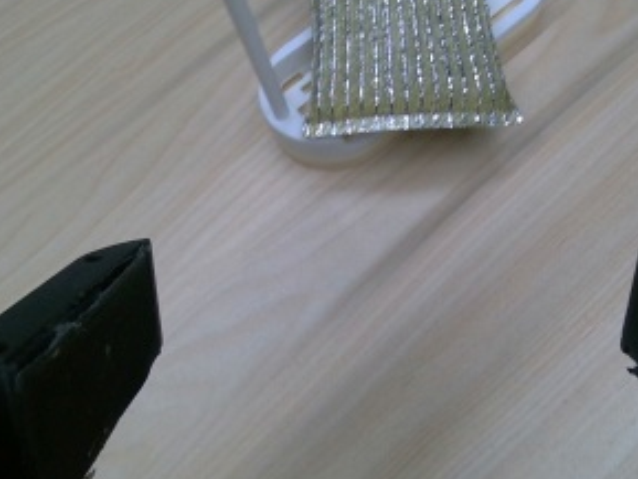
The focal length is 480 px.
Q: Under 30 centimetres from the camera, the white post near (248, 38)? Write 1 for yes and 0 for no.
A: 1
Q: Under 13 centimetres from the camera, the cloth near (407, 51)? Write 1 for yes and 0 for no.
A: 0
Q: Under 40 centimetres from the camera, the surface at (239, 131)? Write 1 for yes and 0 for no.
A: 1
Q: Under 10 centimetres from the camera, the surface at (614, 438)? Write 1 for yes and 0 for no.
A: 0
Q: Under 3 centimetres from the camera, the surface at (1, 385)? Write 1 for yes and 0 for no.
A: 0
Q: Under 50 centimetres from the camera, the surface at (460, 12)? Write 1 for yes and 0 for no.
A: 1
